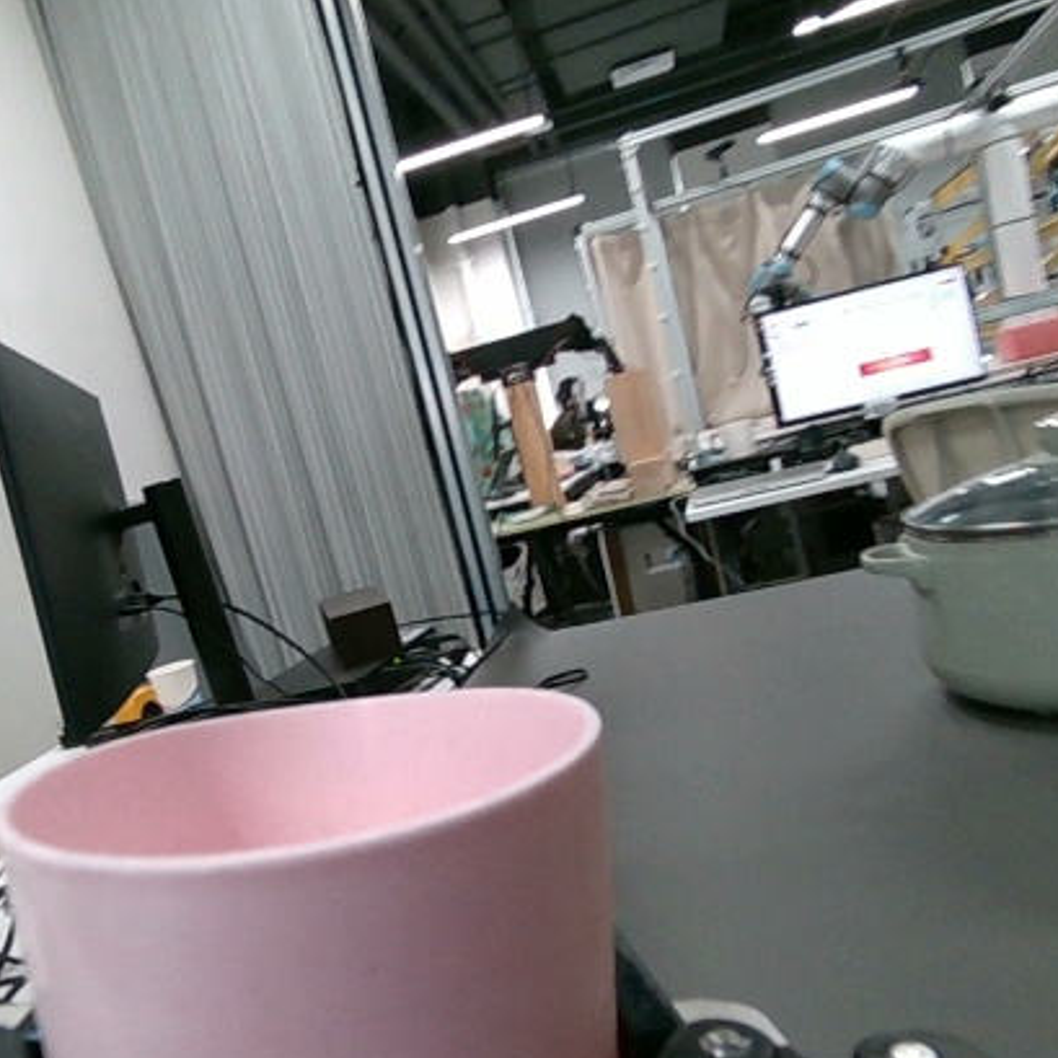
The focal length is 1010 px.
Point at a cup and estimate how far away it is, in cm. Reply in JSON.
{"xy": [314, 958], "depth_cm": 8.9}
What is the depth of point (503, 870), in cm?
9.5
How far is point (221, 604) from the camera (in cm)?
104.7
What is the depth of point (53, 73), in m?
2.611
